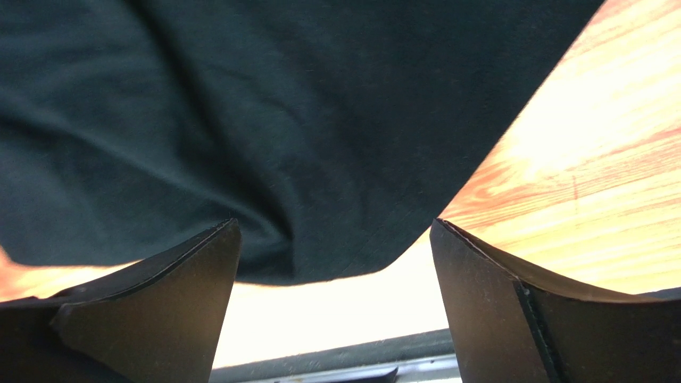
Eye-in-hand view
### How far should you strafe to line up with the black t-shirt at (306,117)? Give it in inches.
left by 0.6in

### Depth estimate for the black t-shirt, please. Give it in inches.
~7.0in

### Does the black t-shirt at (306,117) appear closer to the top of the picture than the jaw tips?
yes

